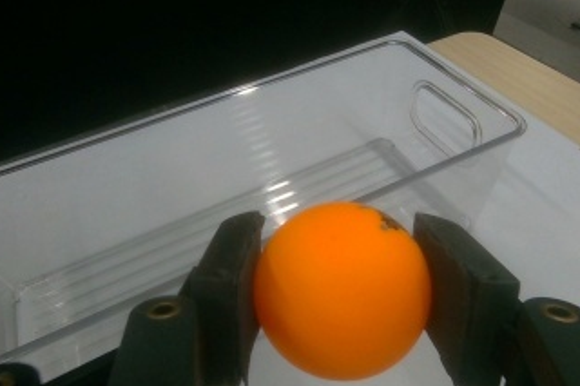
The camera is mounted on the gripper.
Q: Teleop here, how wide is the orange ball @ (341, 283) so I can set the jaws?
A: roughly 37 millimeters
